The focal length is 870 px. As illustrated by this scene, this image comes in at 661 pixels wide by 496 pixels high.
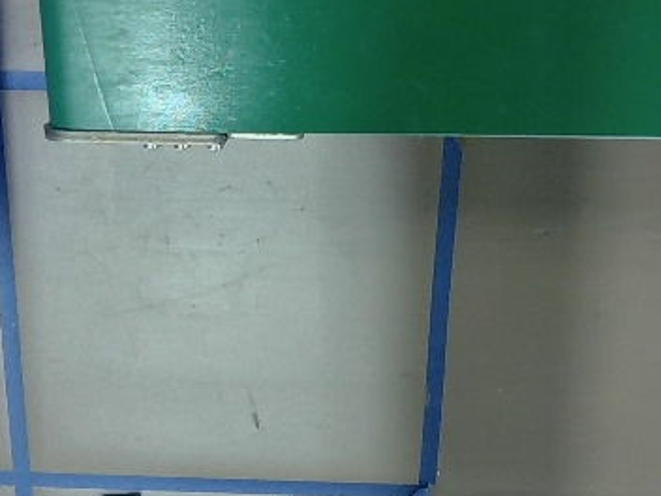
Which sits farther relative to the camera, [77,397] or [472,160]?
[77,397]

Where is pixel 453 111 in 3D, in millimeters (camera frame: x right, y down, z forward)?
(54, -60, 376)

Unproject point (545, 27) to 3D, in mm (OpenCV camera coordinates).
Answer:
(91, -94, 362)

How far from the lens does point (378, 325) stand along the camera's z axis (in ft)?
1.609

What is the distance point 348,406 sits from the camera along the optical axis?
1.669ft

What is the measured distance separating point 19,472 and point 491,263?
304 mm

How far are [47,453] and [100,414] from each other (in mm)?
42

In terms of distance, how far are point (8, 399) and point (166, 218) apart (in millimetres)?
147

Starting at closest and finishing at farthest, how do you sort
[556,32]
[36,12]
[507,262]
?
[556,32] → [36,12] → [507,262]

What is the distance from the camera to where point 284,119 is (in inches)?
14.93

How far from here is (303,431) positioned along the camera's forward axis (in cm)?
51.5

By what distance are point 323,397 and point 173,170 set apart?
0.157m

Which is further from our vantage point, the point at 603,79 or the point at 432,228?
the point at 432,228

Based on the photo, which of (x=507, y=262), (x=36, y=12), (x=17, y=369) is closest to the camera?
(x=36, y=12)

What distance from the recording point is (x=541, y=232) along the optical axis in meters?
0.468

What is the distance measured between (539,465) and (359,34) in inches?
11.39

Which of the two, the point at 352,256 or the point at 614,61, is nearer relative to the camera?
the point at 614,61

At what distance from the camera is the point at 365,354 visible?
1.630ft

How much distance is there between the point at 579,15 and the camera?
36.0 cm

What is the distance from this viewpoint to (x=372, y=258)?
47.6cm

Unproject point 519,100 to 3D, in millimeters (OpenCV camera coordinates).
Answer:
(82, -64, 373)

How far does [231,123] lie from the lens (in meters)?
0.380

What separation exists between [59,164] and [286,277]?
135mm
